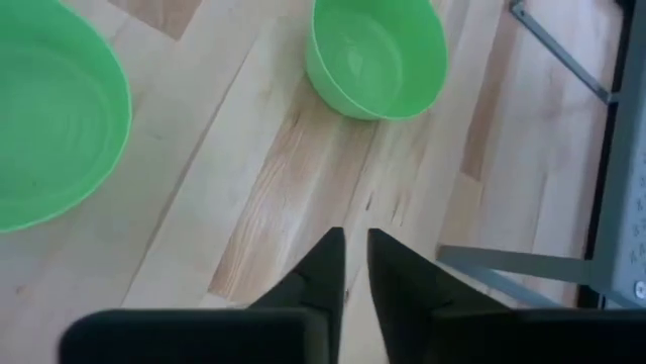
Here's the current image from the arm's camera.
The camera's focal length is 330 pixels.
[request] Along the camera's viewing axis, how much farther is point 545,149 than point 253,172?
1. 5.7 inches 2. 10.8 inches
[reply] 1
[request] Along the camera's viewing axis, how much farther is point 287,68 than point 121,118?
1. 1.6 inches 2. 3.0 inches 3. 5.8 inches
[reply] 2
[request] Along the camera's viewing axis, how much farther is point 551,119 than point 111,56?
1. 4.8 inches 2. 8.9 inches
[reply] 2
